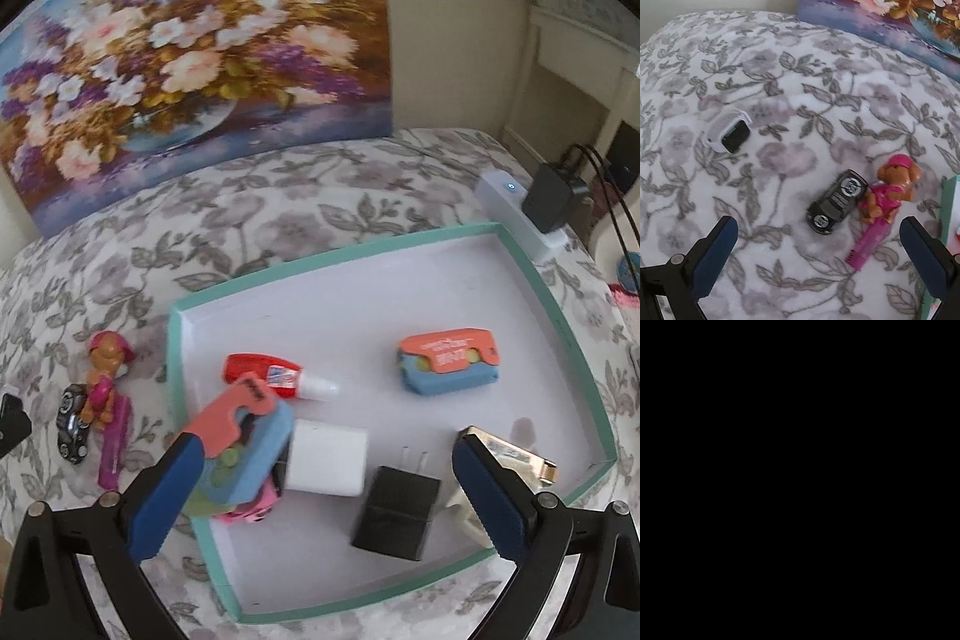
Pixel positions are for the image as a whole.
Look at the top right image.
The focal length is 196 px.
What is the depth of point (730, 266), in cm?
17.0
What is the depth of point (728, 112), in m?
0.22
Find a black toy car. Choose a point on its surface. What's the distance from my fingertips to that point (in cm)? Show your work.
Where the fingertips would meet: at (817, 213), depth ≈ 13.1 cm
Black toy car: at (837, 205), depth ≈ 17.9 cm
Ahead = object depth - fingertip depth = 17.9 - 13.1 = 4.8 cm
Right of the fingertips ≈ 1.8 cm
Down from the fingertips ≈ 0.6 cm
Straight-line distance = √(ahead² + right² + down²) = √(4.8² + 1.8² + 0.6²) = 5.2 cm
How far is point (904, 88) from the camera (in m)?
0.28
